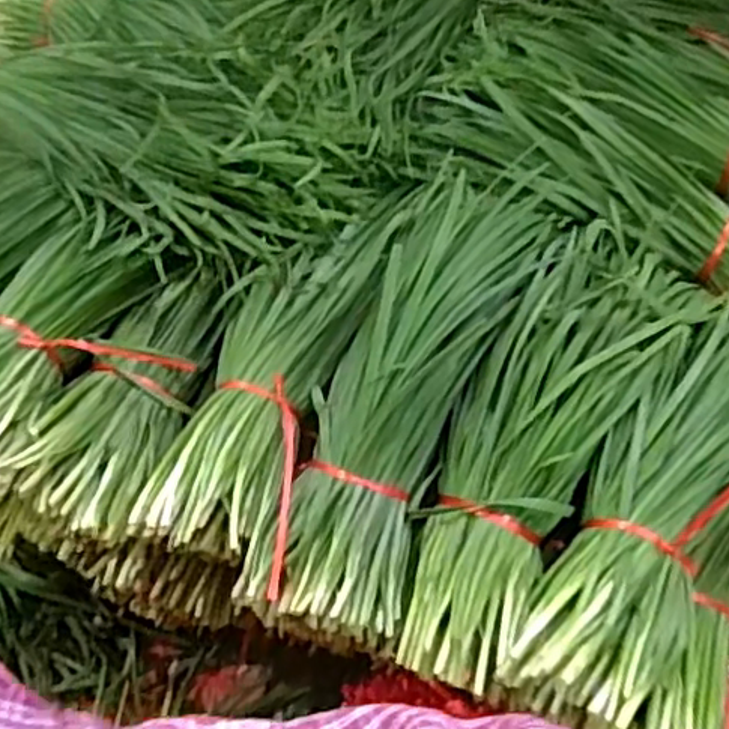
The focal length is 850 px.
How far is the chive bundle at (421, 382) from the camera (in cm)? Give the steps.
Opposite edges: (479, 191), (306, 636)
Real size ≈ 36.7 cm
Apparent size = √((479 - 306)² + (636 - 191)²) = 477 px
Distance from the camera = focal length · real size / apparent size = 850 · 36.7 / 477 = 65.4 cm
